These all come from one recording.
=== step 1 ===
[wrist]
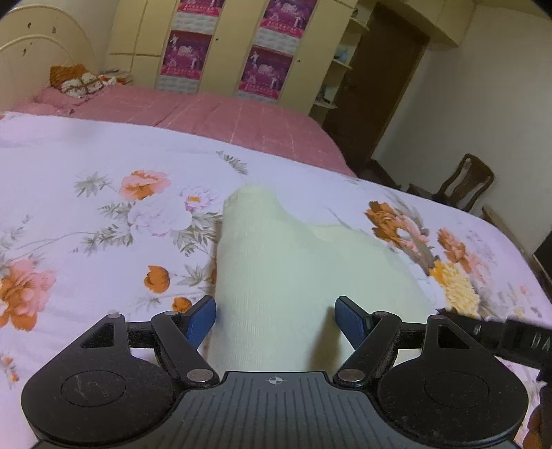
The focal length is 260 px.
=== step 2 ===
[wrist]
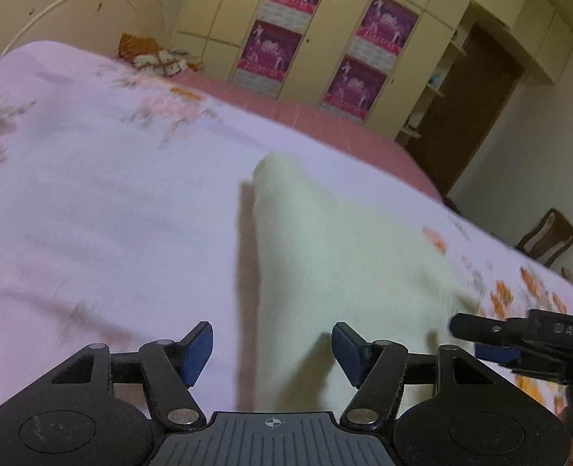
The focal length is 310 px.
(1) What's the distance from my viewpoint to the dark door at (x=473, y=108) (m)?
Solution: 2.71
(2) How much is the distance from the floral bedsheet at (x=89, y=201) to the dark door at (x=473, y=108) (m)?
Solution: 3.63
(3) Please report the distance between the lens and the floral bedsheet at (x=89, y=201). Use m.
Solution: 0.19
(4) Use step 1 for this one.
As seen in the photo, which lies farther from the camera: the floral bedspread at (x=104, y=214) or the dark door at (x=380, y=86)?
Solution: dark door
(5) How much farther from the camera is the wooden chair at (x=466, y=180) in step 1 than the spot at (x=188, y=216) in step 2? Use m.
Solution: 1.60
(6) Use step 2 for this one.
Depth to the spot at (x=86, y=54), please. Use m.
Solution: 0.35
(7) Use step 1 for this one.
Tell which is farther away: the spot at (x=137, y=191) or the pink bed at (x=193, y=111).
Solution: pink bed at (x=193, y=111)
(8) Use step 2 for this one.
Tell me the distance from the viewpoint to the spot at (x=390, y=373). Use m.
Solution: 0.08
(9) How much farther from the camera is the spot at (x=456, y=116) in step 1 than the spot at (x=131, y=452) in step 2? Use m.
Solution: 1.94
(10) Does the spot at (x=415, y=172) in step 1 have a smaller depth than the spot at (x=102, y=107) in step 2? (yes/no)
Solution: No.
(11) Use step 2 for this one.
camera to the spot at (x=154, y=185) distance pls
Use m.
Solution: 0.23
